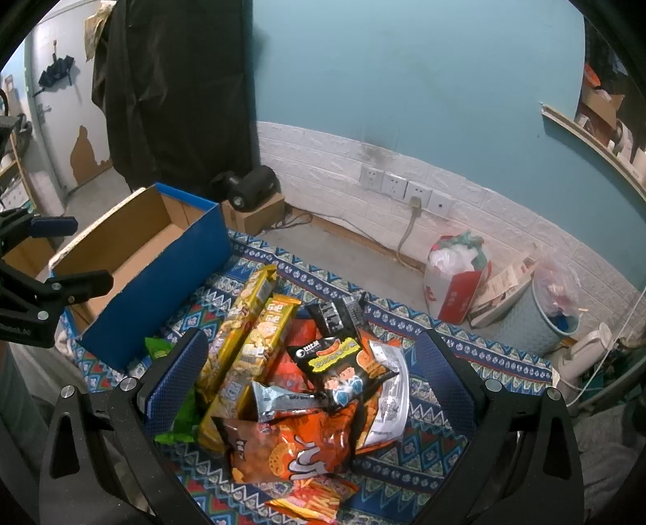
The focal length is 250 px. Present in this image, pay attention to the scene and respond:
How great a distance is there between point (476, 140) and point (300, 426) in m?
0.765

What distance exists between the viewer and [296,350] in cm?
30.0

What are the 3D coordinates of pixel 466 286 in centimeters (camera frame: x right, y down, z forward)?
(41.0, 6.9, 63.3)

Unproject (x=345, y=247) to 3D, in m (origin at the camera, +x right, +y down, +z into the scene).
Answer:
(0.091, -0.062, 1.019)

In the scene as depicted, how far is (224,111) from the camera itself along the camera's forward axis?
0.774m

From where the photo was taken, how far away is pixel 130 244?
1.399 ft

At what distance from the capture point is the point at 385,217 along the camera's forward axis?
90.4cm

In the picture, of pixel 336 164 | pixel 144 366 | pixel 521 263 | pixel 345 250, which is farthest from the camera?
pixel 345 250

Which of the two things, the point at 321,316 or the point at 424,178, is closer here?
the point at 321,316

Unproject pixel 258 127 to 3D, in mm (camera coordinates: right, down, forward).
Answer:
(-272, -582, 951)

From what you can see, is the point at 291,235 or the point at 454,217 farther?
the point at 291,235

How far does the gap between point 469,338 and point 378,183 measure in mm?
639

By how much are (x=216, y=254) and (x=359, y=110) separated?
631 millimetres

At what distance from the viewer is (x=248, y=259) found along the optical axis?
0.431m

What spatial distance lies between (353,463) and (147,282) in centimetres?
35.8

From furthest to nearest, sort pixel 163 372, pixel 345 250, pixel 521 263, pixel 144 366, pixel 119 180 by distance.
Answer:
pixel 119 180 → pixel 345 250 → pixel 521 263 → pixel 144 366 → pixel 163 372

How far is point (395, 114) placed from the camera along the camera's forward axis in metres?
0.647

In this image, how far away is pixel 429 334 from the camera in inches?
3.91

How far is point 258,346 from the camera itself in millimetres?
284

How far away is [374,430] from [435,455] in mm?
118

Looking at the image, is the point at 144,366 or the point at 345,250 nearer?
the point at 144,366

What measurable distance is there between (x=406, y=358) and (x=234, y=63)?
1039 mm

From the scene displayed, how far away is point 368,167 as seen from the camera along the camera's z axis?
818mm
